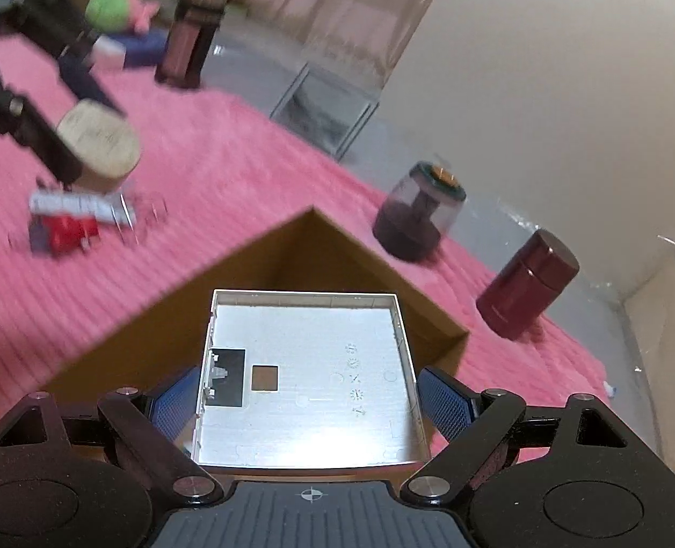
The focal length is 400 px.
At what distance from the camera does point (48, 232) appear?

Roughly 14.7 inches.

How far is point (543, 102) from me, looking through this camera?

I'd say 45.7 inches.

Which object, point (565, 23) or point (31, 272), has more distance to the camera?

Point (565, 23), I'd say.

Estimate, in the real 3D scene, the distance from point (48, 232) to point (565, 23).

That's roughly 59.3 inches.

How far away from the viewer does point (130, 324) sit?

Estimated at 9.2 inches.

